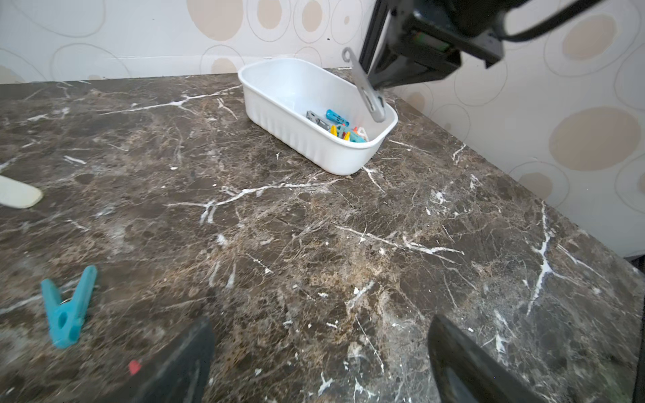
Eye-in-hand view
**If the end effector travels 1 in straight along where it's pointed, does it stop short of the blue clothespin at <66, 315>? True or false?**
True

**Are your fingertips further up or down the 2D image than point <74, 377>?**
Up

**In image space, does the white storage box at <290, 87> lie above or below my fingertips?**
Above

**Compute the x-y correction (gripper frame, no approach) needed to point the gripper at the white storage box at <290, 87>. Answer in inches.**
2.3 in left and 2.8 in up

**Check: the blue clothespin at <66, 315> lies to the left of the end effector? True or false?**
True

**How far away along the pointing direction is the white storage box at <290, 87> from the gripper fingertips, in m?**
0.435 m

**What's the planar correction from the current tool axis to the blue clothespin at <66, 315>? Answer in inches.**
7.4 in left and 2.3 in down

